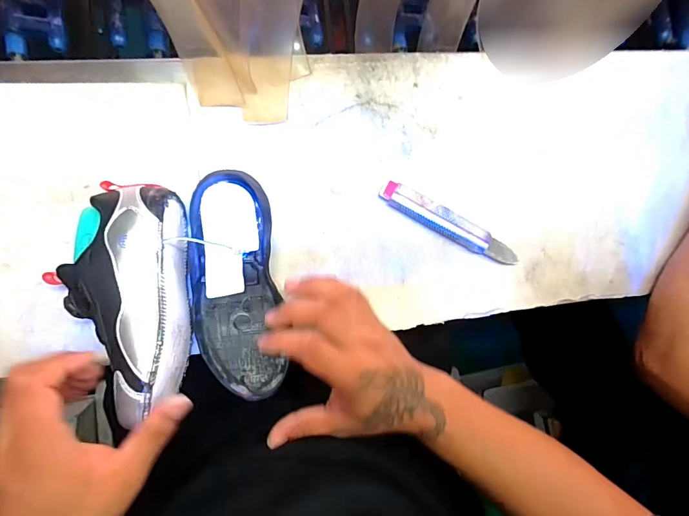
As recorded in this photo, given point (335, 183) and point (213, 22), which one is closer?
point (213, 22)

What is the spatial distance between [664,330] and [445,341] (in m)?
0.732

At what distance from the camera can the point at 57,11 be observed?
424 millimetres

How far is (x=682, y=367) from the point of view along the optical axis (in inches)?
15.37

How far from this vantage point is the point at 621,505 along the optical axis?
325mm

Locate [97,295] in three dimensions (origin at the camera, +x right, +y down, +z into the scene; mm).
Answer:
(-194, 30, 309)

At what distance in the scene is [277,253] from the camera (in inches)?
15.40

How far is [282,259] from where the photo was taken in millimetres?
391

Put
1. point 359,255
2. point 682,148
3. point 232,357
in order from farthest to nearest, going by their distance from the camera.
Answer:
point 682,148 → point 359,255 → point 232,357

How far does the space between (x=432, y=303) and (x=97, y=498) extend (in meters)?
0.320

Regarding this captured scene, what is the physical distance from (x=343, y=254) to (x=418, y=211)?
0.090 meters

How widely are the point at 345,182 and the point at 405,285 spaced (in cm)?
12.5

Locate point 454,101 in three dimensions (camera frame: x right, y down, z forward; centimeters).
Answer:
(12.1, -17.2, 43.3)

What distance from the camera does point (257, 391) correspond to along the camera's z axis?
0.359 metres

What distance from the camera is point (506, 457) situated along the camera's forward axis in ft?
1.101

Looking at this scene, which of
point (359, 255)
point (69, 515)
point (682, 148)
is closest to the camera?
point (69, 515)

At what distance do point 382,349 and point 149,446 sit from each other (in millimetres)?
189

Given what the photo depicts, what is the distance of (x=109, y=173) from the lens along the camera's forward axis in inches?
14.81

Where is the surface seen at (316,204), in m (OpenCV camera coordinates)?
(-0.029, -0.055, 0.406)

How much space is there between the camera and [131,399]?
0.291 metres

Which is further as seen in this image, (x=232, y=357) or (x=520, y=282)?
(x=520, y=282)

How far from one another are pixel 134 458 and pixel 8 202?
10.44 inches
